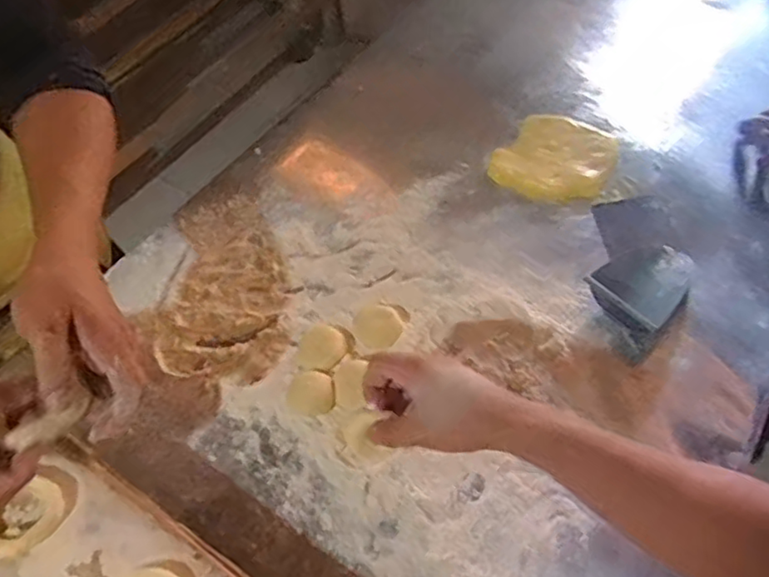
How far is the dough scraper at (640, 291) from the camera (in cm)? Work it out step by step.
Edges: (587, 282), (691, 282)
True size ≈ 10.8 cm
Size in pixels = 691 - 587 = 104 px
Focal length ≈ 630 px
Depth = focal length · true size / size in pixels = 630 · 10.8 / 104 = 65.4 cm
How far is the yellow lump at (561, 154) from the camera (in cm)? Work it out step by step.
Edges: (489, 157), (619, 157)
True size ≈ 15.6 cm
Size in pixels = 619 - 489 = 130 px
Depth = focal length · true size / size in pixels = 630 · 15.6 / 130 = 75.6 cm
